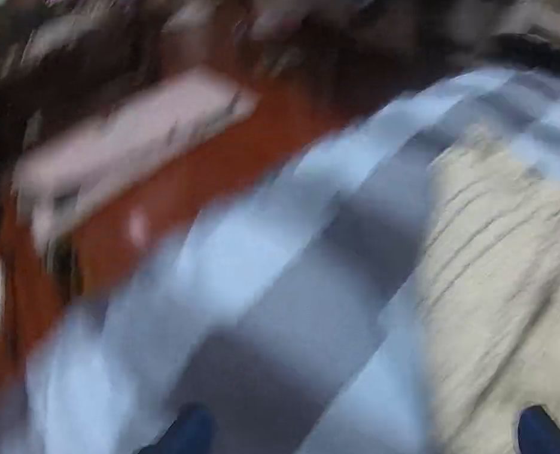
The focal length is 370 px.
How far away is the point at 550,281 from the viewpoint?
0.179 metres

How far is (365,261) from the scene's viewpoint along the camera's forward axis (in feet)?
0.679

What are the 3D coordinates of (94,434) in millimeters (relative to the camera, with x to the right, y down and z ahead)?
(-101, 95, 149)

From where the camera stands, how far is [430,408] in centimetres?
14.3

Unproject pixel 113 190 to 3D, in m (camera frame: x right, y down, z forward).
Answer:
(-0.525, -0.133, 1.073)

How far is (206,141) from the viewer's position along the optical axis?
1198 mm

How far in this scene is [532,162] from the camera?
0.278 metres

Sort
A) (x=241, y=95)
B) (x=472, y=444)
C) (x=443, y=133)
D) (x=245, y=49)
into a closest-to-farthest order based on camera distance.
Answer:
(x=472, y=444) < (x=443, y=133) < (x=241, y=95) < (x=245, y=49)

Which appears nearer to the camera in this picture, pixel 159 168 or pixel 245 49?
pixel 159 168

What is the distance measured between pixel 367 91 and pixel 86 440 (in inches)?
58.69

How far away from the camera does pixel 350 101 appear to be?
1353 millimetres

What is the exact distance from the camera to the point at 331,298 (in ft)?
0.643

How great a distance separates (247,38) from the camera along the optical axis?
1907 millimetres

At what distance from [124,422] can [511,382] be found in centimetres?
19.7

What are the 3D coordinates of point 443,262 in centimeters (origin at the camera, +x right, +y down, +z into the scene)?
(9.2, 1.9, 19.5)

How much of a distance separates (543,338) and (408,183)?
0.461 ft

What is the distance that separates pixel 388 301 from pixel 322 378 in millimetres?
56

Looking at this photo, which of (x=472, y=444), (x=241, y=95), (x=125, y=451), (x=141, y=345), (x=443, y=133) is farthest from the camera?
(x=241, y=95)

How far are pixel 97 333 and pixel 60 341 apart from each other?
3.2cm

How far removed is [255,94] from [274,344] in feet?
4.488

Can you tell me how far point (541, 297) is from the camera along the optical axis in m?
0.172

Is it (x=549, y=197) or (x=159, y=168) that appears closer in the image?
(x=549, y=197)

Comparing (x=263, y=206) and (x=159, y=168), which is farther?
(x=159, y=168)
